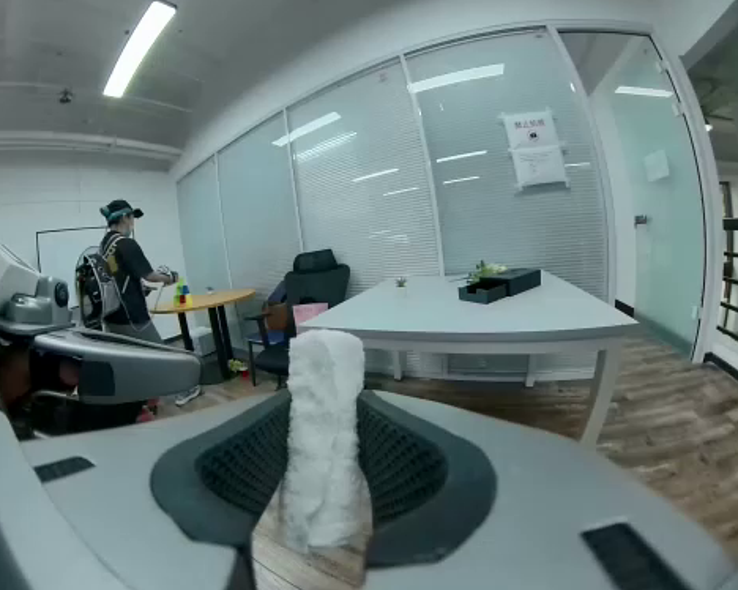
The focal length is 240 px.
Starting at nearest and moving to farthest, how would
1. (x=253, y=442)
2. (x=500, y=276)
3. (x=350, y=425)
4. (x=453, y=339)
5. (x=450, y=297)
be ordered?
1. (x=253, y=442)
2. (x=350, y=425)
3. (x=453, y=339)
4. (x=500, y=276)
5. (x=450, y=297)

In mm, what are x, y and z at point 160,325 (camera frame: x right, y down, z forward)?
(-2921, 508, 2588)

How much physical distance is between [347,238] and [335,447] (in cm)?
179.7

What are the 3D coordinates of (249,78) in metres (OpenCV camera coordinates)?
(-1.203, -2.387, 1.781)

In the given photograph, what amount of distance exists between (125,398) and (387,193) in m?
1.76

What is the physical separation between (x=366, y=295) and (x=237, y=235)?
1.82 meters

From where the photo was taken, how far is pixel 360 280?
185.0 centimetres

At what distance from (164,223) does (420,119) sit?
3.49 m

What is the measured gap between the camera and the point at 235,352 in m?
2.63

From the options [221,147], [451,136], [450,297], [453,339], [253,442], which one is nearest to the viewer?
[253,442]

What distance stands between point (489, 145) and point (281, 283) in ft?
6.29

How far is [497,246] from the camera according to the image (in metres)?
1.47

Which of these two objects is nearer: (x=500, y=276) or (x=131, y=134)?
(x=500, y=276)

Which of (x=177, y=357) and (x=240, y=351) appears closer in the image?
(x=177, y=357)

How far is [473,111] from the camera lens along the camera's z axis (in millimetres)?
1303

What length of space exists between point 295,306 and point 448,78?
195.9 cm

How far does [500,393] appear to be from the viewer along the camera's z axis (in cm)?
149.8

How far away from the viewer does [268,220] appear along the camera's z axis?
2056 millimetres

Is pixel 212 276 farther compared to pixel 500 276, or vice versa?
pixel 212 276

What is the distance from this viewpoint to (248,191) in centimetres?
208.8

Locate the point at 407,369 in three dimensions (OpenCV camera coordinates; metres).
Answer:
(0.311, 0.588, 1.875)

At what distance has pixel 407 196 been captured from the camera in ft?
5.21

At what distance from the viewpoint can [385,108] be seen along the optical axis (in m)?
1.48
